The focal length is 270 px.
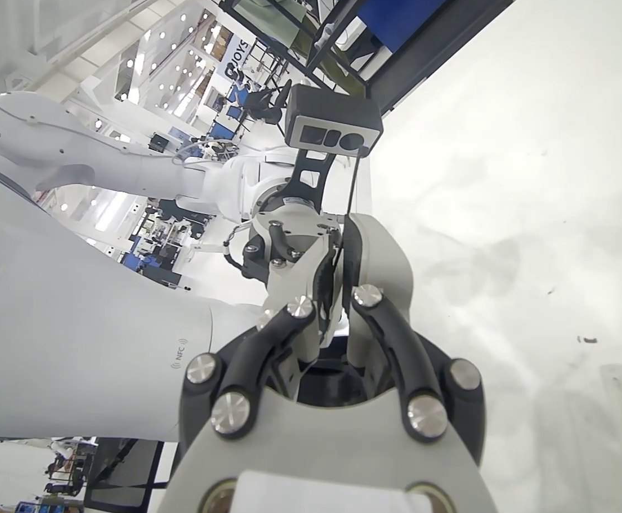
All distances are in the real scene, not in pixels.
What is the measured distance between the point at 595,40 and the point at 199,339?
1.971ft

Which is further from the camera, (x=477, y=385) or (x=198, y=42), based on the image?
(x=198, y=42)

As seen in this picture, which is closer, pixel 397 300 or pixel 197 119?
pixel 397 300

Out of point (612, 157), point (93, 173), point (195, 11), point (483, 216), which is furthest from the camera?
point (195, 11)

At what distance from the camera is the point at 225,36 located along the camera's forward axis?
4.985m

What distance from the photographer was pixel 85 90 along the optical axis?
384.0 cm

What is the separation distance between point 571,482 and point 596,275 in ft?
0.469

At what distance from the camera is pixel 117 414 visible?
0.333m

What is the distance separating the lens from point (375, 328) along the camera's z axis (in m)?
0.080

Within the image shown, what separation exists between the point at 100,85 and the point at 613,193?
606.8cm

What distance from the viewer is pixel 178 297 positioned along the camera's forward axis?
420mm

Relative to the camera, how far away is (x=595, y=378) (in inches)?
6.53

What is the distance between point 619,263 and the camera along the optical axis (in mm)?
172

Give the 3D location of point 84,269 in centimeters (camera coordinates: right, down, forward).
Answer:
(-27.2, 1.6, 32.1)

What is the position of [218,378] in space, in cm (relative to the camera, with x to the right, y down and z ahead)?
(-2.4, 3.2, 7.2)

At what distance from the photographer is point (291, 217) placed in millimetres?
219

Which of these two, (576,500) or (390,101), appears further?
(390,101)

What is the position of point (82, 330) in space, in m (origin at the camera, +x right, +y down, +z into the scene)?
(-0.256, 0.083, 0.301)

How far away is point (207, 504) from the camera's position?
0.161 feet

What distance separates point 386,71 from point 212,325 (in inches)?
51.08

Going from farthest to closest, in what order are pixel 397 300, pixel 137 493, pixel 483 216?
pixel 137 493, pixel 483 216, pixel 397 300

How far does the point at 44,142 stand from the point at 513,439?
607mm

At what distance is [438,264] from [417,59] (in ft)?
3.491
